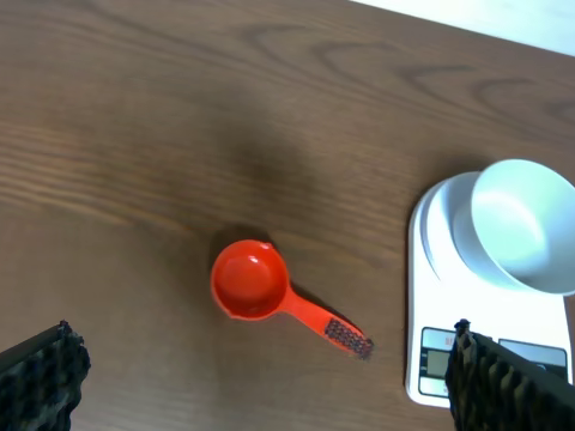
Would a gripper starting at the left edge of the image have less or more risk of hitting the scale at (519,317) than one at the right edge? Less
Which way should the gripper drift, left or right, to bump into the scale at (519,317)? Right
